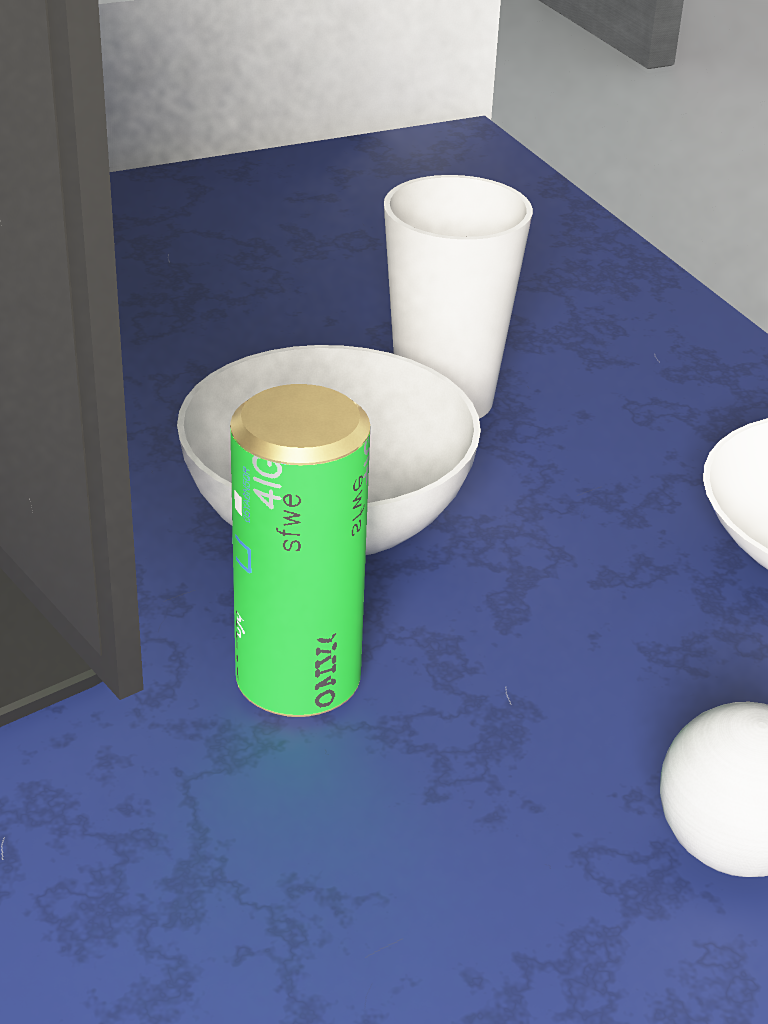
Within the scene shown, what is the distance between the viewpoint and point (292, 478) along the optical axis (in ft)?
1.962

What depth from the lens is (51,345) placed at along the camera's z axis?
42.6 centimetres

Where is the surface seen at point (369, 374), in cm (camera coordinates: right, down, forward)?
(-0.7, -6.9, 81.4)

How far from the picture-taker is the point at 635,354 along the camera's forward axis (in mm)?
928

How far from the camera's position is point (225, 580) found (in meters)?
0.745

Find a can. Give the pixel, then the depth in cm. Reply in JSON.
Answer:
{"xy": [299, 547], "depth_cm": 61.7}

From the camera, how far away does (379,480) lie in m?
0.806

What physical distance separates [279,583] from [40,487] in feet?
0.569

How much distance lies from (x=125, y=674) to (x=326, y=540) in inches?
6.28

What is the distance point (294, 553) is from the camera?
618mm

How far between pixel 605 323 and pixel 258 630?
39.1 centimetres

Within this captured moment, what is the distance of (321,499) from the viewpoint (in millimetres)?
606

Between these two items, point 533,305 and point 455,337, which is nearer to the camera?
point 455,337

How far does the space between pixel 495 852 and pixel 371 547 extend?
166 millimetres

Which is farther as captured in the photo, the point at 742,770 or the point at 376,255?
the point at 376,255

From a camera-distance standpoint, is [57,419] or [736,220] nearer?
[57,419]

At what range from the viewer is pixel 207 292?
0.969m

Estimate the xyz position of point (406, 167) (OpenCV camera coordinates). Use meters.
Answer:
(0.016, -0.239, 1.126)
